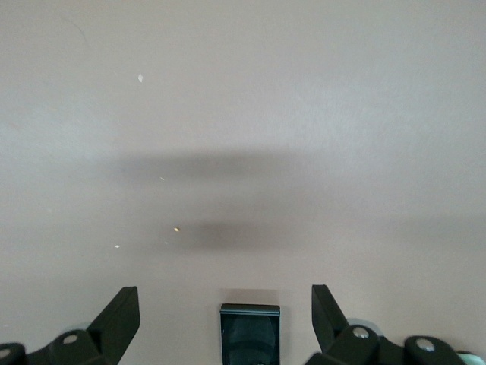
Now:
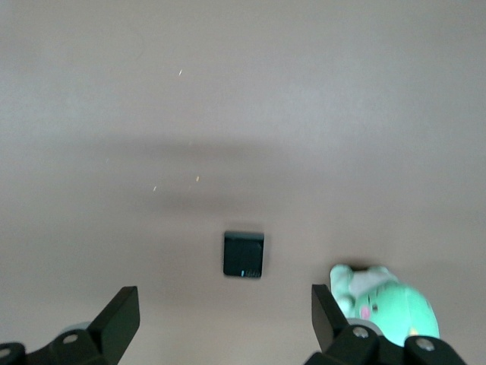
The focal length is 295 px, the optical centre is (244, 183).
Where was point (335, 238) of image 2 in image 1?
[390, 307]
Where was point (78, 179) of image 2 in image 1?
[13, 236]
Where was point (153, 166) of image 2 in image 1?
[112, 214]
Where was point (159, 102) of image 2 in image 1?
[112, 121]
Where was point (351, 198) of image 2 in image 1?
[412, 244]
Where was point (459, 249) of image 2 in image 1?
out of view
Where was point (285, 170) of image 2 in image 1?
[305, 208]
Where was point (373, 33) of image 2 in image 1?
out of view
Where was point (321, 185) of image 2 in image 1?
[363, 228]
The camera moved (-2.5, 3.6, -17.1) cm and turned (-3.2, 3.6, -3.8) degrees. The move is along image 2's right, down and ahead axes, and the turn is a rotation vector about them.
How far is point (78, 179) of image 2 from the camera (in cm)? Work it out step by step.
In image 1: (13, 236)
Lens distortion: small
Corrected for the turn = (13, 236) rotated by (3.2, -3.6, 3.8) degrees = (-19, 205)
Parallax in x = -19 - 78 = -97 px
Pixels from centre = -19 - 244 = -263 px
Depth = (focal length · move right - pixels from centre · move ahead) / parallax = (295 · (-2.5) - (-263) · (-17.1)) / (-97) = (-737.5 - 4497.3) / (-97) = -5234.8 / (-97) = 54.0 cm
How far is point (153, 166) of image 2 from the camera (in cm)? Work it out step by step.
In image 1: (112, 214)
Lens distortion: small
Corrected for the turn = (112, 214) rotated by (3.2, -3.6, 3.8) degrees = (88, 188)
Parallax in x = 88 - 153 = -65 px
Pixels from centre = 88 - 244 = -156 px
Depth = (focal length · move right - pixels from centre · move ahead) / parallax = (295 · (-2.5) - (-156) · (-17.1)) / (-65) = (-737.5 - 2667.6) / (-65) = -3405.1 / (-65) = 52.4 cm
